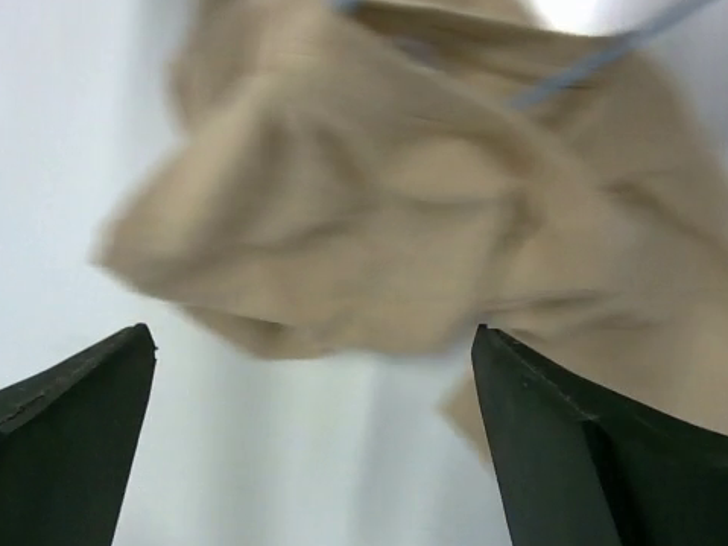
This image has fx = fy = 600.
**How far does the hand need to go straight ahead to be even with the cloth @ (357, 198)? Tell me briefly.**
Roughly 12.6 cm.

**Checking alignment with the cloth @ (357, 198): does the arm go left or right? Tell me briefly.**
Right, no doubt.

